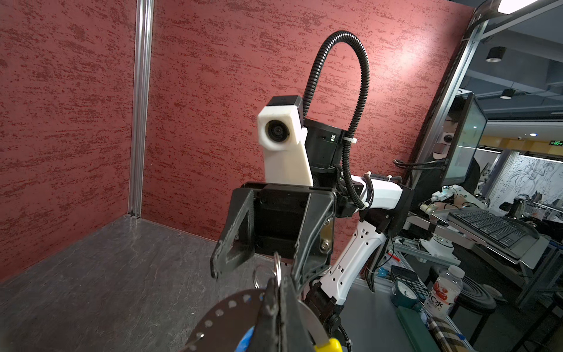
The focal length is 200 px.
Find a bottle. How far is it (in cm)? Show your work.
Position in the image: (448, 285)
Endpoints: (432, 315), (458, 267)
Apparent size = √((458 - 432)² + (315 - 267)²) = 55 px
True size ≈ 18.0 cm
Distance from the camera = focal length × true size / apparent size = 200 × 18.0 / 55 = 65.5 cm
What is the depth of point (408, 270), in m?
0.911
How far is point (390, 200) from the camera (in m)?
0.435
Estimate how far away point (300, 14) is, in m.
0.634
